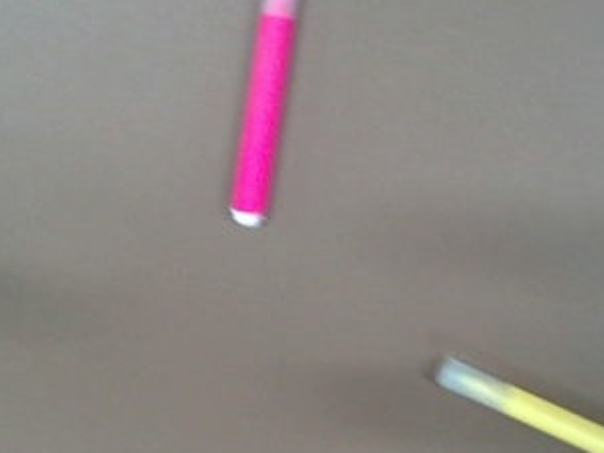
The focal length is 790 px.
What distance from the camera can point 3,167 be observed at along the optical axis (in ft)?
1.290

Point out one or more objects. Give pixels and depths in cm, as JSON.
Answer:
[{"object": "magenta pen", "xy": [269, 82], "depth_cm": 37.2}, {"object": "yellow pen", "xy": [562, 423], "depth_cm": 39.9}]

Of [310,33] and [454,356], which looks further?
[454,356]

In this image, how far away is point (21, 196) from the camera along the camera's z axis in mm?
396

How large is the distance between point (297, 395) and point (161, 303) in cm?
8.6

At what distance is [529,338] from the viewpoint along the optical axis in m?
0.398

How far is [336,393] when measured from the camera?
41.0cm

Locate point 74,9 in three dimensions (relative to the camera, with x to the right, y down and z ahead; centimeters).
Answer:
(-10.7, -10.2, 37.6)

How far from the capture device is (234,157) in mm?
387

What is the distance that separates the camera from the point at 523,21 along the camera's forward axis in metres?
0.367

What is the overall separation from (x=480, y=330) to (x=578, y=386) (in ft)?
0.198

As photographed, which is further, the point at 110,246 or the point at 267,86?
the point at 110,246

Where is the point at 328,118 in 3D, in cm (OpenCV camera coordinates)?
(1.2, -5.1, 38.1)

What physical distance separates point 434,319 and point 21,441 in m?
0.235

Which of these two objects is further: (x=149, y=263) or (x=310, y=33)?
(x=149, y=263)

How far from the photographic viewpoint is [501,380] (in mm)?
403

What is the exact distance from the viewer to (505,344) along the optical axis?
40.0 centimetres

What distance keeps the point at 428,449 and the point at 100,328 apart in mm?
185
